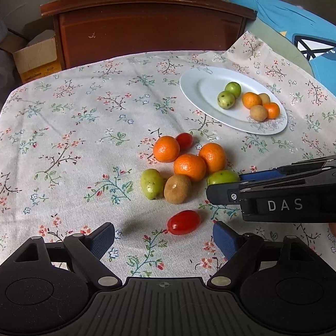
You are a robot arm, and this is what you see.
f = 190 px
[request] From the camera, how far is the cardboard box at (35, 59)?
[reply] approximately 36.2 cm
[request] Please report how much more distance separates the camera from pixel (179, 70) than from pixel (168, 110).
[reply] approximately 8.2 cm
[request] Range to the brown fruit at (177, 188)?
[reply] approximately 17.5 cm
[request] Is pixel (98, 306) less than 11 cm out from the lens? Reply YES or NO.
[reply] YES
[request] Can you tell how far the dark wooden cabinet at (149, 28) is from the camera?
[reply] approximately 33.7 cm
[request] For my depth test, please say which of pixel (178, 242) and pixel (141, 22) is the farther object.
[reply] pixel (141, 22)
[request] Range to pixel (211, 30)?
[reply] approximately 38.6 cm
